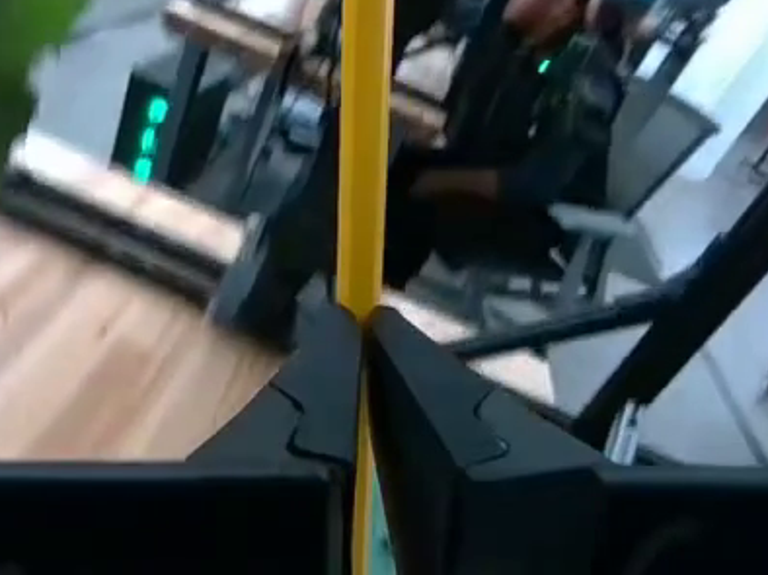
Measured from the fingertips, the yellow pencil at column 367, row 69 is 5 centimeters away.
